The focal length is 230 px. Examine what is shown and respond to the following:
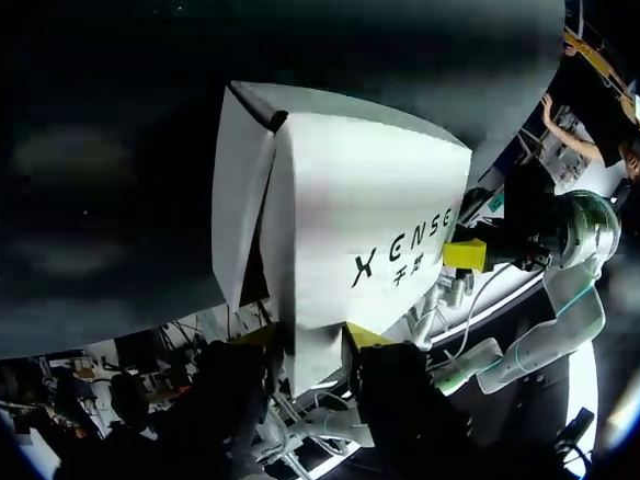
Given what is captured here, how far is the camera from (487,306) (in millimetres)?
3839

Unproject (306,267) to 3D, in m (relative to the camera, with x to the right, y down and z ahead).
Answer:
(-0.005, 0.011, 0.087)

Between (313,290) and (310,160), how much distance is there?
5.3cm

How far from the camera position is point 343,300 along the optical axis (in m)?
0.112

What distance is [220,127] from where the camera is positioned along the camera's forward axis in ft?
0.274

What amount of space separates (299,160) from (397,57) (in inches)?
3.82

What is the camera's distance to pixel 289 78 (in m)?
0.082

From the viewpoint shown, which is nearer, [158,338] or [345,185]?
[345,185]

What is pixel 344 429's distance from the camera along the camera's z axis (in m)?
0.591

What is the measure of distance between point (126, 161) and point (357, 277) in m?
0.119

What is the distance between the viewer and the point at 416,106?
0.464ft

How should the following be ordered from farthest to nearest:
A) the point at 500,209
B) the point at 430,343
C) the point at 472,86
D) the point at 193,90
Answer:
the point at 500,209 > the point at 430,343 > the point at 472,86 > the point at 193,90

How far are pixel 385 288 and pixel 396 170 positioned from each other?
76 mm

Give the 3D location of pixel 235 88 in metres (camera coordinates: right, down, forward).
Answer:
(-0.032, -0.059, 0.071)

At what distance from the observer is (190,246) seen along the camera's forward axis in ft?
0.441

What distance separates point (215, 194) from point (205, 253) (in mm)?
61

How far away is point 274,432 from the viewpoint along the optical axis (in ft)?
2.250

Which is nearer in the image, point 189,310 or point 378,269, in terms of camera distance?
point 378,269

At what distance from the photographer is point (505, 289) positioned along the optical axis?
11.571 feet

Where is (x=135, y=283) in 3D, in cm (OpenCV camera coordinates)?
(-13.2, 3.1, 12.5)

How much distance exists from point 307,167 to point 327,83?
0.194ft

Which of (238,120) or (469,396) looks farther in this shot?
(469,396)

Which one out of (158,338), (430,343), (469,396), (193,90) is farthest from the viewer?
(469,396)
